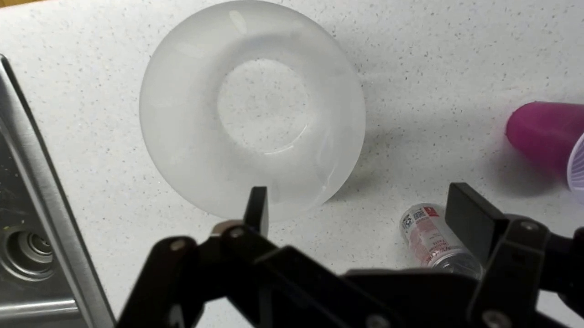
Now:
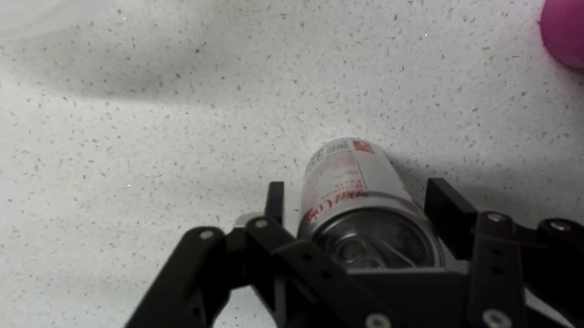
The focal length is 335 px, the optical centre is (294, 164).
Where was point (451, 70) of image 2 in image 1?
[467, 162]
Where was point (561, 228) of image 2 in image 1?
on the gripper
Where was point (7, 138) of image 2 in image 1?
hidden
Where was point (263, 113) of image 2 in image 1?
[372, 199]
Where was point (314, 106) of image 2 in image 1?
[398, 191]
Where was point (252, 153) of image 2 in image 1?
[368, 220]
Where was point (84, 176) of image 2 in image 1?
hidden
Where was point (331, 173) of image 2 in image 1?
[423, 233]
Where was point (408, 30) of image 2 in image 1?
[441, 149]
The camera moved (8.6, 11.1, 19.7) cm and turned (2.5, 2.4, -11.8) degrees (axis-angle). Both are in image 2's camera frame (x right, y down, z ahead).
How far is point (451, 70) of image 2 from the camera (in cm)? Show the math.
Same point in image 1: (467, 162)
Lens distortion: small
Corrected for the turn = (467, 162) rotated by (-2.5, -2.4, 11.8) degrees = (446, 210)
Parallax in y = 210 - 70 = 140 px
Pixels from centre = 210 - 164 = 46 px
Depth = (focal length · move down - pixels from centre · move ahead) / parallax = (335 · 11.1 - 46 · 19.7) / 140 = (3718.5 - 906.2) / 140 = 2812.3 / 140 = 20.1 cm
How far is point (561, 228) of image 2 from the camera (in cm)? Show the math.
Same point in image 1: it moves with the camera, so can't triangulate
Depth ≈ 11.3 cm
